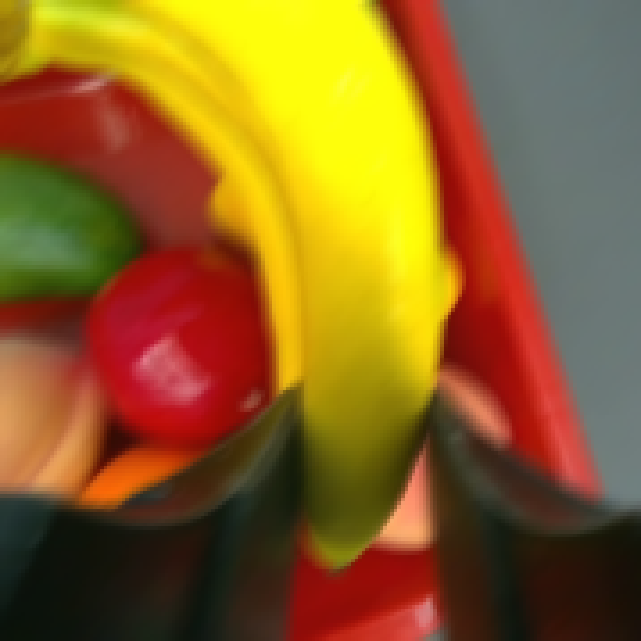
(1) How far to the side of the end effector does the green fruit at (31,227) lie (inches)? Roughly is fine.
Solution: left: 5 inches
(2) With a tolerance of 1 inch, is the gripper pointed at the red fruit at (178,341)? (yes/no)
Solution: no
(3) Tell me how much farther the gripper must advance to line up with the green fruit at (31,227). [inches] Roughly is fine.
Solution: 3 inches
